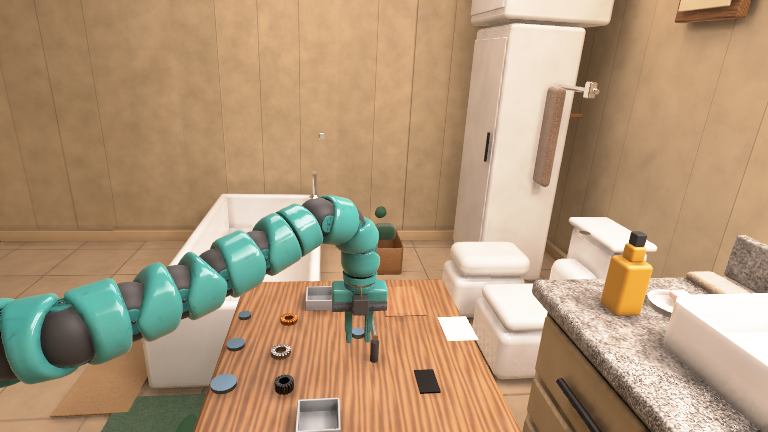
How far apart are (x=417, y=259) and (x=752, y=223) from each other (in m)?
2.150

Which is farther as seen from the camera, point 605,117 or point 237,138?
point 237,138

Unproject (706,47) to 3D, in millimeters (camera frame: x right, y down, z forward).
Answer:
(1688, -882, 2319)

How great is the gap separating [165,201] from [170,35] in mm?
1291

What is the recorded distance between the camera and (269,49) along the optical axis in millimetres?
3357

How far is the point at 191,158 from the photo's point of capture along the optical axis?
140.06 inches

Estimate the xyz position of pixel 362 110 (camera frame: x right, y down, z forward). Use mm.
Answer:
(-175, -857, 3597)

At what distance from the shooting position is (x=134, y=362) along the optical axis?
2258 mm

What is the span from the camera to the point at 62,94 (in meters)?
3.285

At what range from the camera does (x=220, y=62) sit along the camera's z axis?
3.345 m

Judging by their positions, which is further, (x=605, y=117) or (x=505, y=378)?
(x=605, y=117)

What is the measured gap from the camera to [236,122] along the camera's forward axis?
3.507 metres

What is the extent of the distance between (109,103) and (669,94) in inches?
150.04

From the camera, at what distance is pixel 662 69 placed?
2620 mm

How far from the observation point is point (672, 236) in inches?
99.94

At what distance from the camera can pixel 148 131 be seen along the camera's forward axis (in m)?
3.448

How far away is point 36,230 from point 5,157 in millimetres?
600

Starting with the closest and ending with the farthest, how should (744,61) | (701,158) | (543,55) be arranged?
1. (744,61)
2. (701,158)
3. (543,55)

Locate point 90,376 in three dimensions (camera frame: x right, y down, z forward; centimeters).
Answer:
(-142.3, 77.8, 214.7)

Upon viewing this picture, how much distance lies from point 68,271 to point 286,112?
194.2 cm

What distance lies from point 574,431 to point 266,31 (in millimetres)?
3194

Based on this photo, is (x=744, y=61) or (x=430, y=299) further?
(x=744, y=61)

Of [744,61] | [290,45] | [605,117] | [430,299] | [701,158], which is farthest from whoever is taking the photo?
[290,45]
